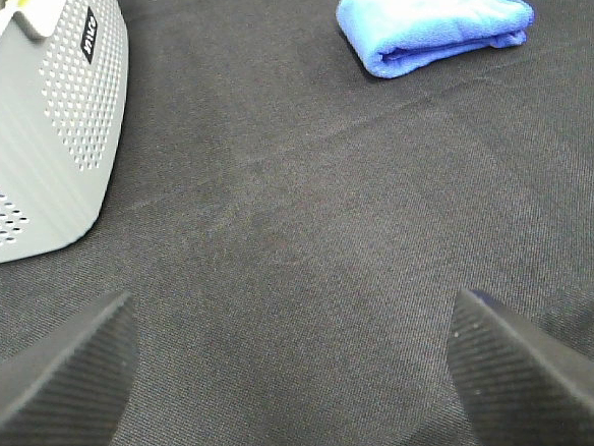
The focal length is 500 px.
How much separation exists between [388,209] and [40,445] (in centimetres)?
37.1

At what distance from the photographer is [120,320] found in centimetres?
10.9

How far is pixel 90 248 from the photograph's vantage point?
0.428 metres

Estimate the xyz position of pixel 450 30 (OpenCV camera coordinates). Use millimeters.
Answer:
(148, -187, 480)

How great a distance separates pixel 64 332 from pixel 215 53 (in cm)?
51.3

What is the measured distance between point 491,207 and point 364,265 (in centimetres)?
12.0

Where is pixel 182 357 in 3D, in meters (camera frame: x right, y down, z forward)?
(-0.083, 0.097, 0.370)

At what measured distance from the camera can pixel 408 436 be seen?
0.332 m

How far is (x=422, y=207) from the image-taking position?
42.7cm

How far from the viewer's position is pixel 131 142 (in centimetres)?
49.4

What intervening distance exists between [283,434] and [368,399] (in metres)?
0.061

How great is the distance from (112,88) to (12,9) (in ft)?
0.537

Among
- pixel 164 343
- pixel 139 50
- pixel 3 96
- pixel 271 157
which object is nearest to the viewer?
pixel 3 96

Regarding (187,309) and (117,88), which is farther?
(117,88)

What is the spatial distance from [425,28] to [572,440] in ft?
1.515

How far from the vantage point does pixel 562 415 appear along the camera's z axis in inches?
3.11

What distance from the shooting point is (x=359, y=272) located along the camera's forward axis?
0.397m

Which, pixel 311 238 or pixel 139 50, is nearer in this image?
pixel 311 238

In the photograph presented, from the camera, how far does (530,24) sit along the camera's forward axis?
546 mm

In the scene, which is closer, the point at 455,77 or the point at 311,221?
the point at 311,221

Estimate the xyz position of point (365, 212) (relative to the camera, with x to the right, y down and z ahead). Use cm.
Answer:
(5.8, -0.9, 42.8)

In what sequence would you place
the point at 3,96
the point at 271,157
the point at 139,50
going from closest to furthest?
1. the point at 3,96
2. the point at 271,157
3. the point at 139,50

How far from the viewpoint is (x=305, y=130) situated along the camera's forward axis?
1.591ft
